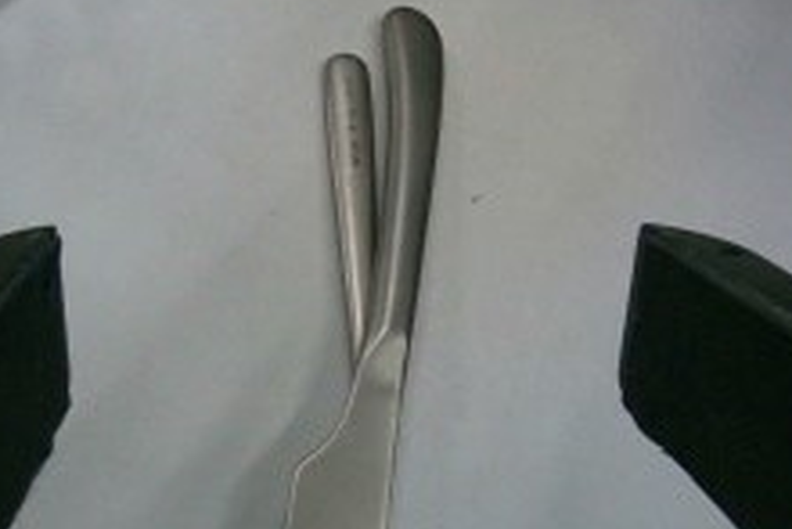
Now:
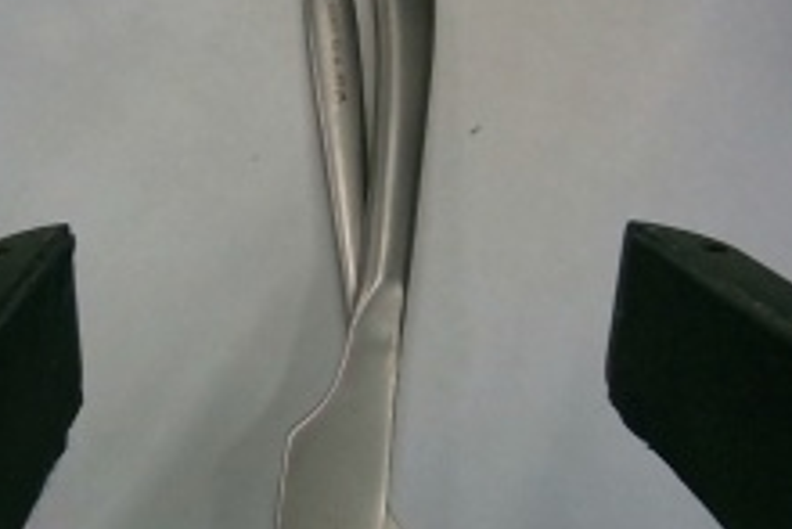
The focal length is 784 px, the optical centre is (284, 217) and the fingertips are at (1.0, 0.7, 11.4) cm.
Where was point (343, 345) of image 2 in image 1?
[349, 388]
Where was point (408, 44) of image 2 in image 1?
[417, 118]
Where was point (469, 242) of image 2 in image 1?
[469, 301]
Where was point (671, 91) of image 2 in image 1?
[658, 169]
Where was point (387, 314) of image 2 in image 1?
[390, 361]
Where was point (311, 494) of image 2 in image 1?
[314, 526]
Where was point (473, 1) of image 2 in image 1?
[478, 81]
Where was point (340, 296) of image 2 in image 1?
[347, 345]
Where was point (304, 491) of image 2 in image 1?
[308, 523]
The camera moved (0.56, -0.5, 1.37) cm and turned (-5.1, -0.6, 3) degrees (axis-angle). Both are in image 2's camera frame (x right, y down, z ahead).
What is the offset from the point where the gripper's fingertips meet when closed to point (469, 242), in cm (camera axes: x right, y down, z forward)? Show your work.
Match in image 1: (469, 301)
Lens distortion: small
With the camera's turn undone = (469, 301) rotated by (5.1, 0.6, -3) degrees = (479, 221)
Disparity in y = 221 − 242 = -21 px
Pixels from centre = 221 − 217 = 4 px
Depth = (focal length × move down − pixels from centre × move ahead) / disparity = (784 × (-0.5) − 4 × 1.37) / (-21) = (-392 − 5.48) / (-21) = -397.48 / (-21) = 18.9 cm
Right of the camera = (x − centre x) × depth / focal length = (469 − 284) × 18.9 / 784 = 4.5 cm
Down from the camera = (y − centre y) × depth / focal length = (242 − 217) × 18.9 / 784 = 0.6 cm
From the fingertips = (right, down, depth) − fingertips = (4.5, 0.6, 18.9) − (1.0, 0.7, 11.4) = (3.5, -0.1, 7.5) cm
Between the fingers? no
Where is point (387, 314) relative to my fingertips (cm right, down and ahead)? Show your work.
Match in image 1: (390, 361)
Lens distortion: small
With the camera's turn undone = (390, 361) rotated by (5.1, 0.6, -3) degrees = (403, 284)
Disparity in y = 284 − 314 = -30 px
Pixels from centre = 284 − 217 = 67 px
Depth = (focal length × move down − pixels from centre × move ahead) / disparity = (784 × (-0.5) − 67 × 1.37) / (-30) = (-392 − 91.79) / (-30) = -483.79 / (-30) = 16.1 cm
Right of the camera = (x − centre x) × depth / focal length = (387 − 284) × 16.1 / 784 = 2.1 cm
Down from the camera = (y − centre y) × depth / focal length = (314 − 217) × 16.1 / 784 = 2.0 cm
From the fingertips = (right, down, depth) − fingertips = (2.1, 2.0, 16.1) − (1.0, 0.7, 11.4) = (1.1, 1.3, 4.7) cm
Between the fingers? no
